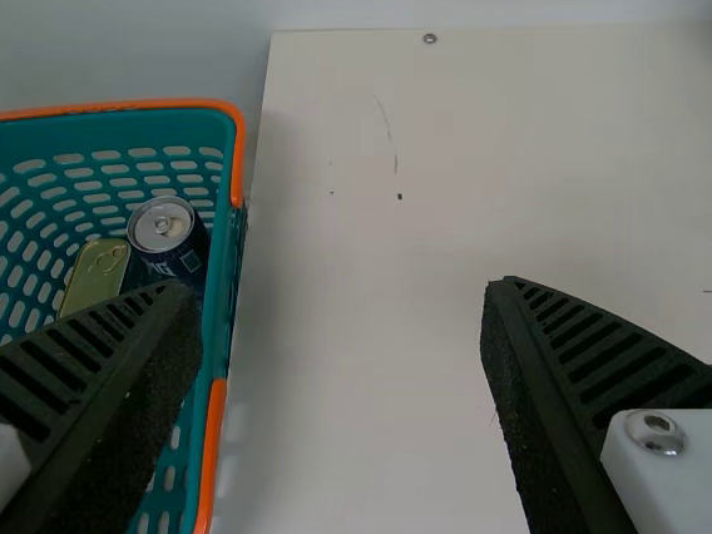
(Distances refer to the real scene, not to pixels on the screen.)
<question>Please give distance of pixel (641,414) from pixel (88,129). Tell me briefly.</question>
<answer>The estimated distance from pixel (88,129) to pixel (641,414) is 48.4 cm.</answer>
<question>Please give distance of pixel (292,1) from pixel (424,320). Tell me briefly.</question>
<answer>The estimated distance from pixel (424,320) to pixel (292,1) is 35.7 cm.</answer>
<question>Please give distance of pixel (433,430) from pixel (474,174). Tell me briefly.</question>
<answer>The estimated distance from pixel (474,174) to pixel (433,430) is 21.8 cm.</answer>
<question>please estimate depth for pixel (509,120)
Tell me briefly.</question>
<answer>Pixel (509,120) has a depth from the camera of 44.9 cm.</answer>
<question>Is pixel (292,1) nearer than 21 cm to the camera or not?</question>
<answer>No.</answer>
